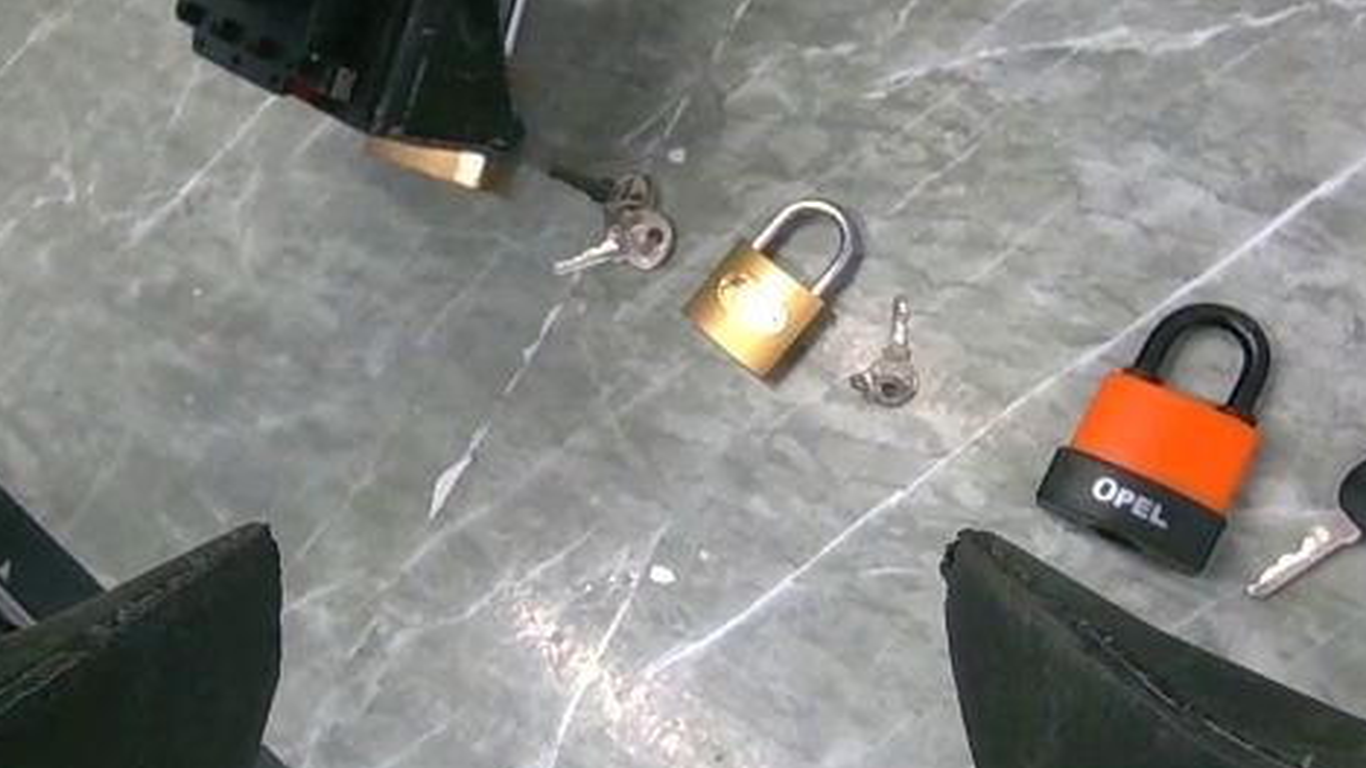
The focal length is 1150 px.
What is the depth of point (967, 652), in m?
0.14
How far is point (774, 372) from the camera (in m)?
0.37
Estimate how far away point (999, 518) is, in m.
0.33
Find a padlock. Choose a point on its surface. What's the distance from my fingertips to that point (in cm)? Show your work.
Where the fingertips would meet: pixel (613, 551), depth ≈ 14.9 cm
Padlock: pixel (1148, 474), depth ≈ 30.0 cm
Forward = object depth − fingertip depth = 30.0 − 14.9 = 15.1 cm
Right of the fingertips ≈ 13.5 cm
Down from the fingertips ≈ -0.1 cm
Total distance = √(forward² + right² + down²) = √(15.1² + 13.5² + (-0.1)²) = 20.3 cm
